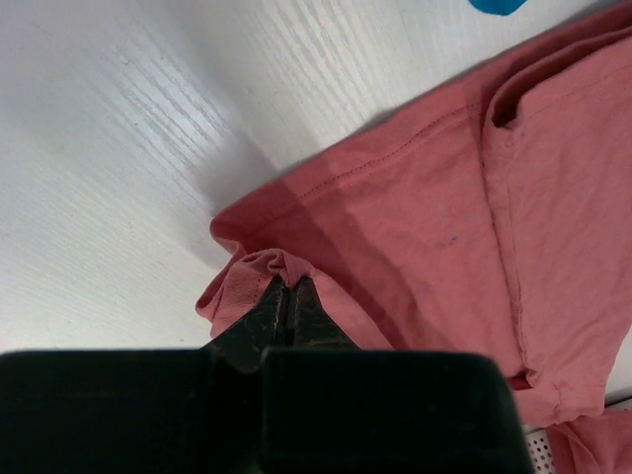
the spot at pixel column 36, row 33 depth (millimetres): 123
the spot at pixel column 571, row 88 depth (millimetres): 158
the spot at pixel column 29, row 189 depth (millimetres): 161
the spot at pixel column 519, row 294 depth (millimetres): 281
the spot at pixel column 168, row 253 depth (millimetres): 202
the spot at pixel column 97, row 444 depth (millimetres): 29
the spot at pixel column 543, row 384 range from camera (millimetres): 444
